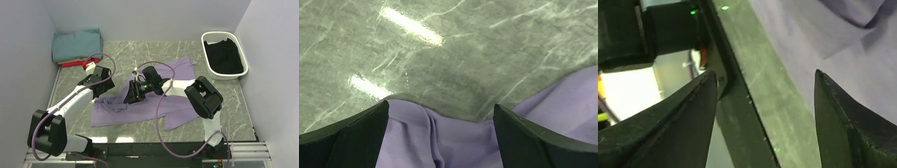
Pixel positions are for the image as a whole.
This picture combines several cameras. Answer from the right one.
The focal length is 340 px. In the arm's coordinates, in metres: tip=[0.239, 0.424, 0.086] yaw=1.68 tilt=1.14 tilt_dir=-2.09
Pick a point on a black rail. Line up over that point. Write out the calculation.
Black rail: at (745, 125)
Spot straight below the gripper: (879, 51)
Error right in the picture ≈ -0.183 m
Error up in the picture ≈ -0.146 m
Picture right, in the arm's axes = (cos(yaw), sin(yaw)) = (cos(1.68), sin(1.68)) = (-0.109, 0.994)
Picture up, in the arm's axes = (-sin(yaw), cos(yaw)) = (-0.994, -0.109)
Move = error right · picture right + error up · picture up = -0.183 · (-0.109, 0.994) + (-0.146) · (-0.994, -0.109) = (0.165, -0.166) m
Goal = tip + move = (0.239, 0.424) + (0.165, -0.166) = (0.404, 0.258) m
Distance to move = √(0.165² + (-0.166)²) = 0.234 m
Lined up already (within 0.02 m)? 0.234 ≥ 0.02, so no
